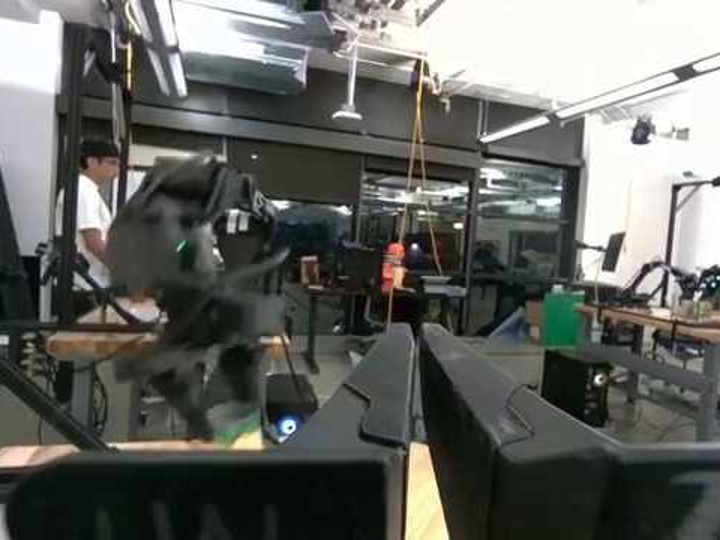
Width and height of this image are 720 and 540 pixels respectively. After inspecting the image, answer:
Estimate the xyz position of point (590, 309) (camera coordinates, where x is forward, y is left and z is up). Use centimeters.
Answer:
(299.9, -144.9, -25.0)

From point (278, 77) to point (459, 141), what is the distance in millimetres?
1535

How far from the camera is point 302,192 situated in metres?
3.659

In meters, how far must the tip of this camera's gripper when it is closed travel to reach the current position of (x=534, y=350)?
4.111

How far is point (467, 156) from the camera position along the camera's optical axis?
401.9cm

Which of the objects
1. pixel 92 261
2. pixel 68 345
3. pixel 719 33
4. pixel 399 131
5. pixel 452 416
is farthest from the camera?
pixel 399 131

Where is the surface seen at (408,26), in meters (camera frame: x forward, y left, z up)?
(3.362, -0.343, 1.692)

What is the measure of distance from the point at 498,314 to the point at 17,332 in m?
3.471

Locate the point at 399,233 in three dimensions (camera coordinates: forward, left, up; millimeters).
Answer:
(3846, -319, 289)

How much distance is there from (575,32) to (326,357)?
9.461ft

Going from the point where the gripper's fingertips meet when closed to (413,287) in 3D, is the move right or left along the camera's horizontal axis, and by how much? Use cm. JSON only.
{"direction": "right", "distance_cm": 37.8}

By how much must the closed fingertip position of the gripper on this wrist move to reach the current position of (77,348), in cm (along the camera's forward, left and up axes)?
(120.1, 76.2, -19.0)

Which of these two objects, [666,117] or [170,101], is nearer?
[170,101]

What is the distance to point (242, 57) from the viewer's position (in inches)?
131.15

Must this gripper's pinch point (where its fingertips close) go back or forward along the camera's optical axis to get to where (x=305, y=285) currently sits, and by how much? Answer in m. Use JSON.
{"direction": "forward", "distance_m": 3.429}

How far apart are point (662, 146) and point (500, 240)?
5.306 ft

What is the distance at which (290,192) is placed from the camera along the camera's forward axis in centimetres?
364.1

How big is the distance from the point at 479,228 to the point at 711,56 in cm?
190.8

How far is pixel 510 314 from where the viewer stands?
411.0 cm

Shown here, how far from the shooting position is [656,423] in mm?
3023

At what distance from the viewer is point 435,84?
3898 millimetres

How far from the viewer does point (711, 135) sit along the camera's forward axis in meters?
3.996

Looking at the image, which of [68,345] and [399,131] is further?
[399,131]

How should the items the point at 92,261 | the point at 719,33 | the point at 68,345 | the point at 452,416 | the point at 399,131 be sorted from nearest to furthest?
the point at 452,416, the point at 68,345, the point at 92,261, the point at 719,33, the point at 399,131

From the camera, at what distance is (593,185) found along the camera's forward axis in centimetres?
404.4

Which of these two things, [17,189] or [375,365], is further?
[17,189]

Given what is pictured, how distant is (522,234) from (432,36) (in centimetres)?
176.8
